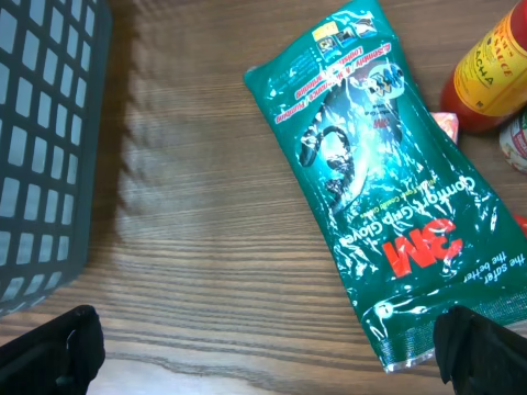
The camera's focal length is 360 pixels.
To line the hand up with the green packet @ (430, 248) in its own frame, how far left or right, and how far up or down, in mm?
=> Right 120mm; down 82mm.
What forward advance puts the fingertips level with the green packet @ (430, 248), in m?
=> Approximately 0.157m.
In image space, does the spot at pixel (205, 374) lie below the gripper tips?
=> Yes.
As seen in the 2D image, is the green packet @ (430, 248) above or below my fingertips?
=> Above.
